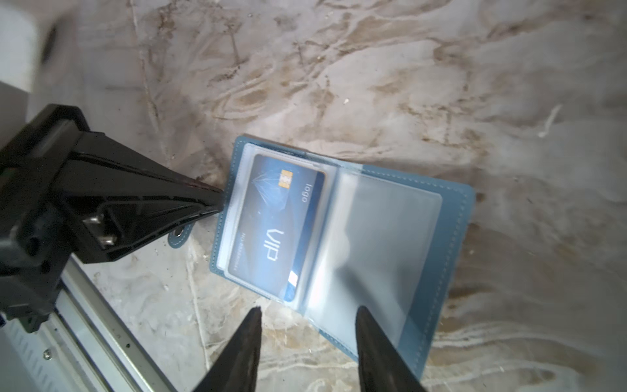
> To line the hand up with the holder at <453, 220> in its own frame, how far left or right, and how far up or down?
Move 2.8 inches right and 1.1 inches up.
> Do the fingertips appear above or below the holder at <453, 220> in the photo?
The fingertips appear below the holder at <453, 220> in the photo.
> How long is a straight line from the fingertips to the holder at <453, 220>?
About 3.2 inches from the holder at <453, 220>.
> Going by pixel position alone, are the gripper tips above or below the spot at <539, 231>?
The gripper tips appear below the spot at <539, 231> in the image.
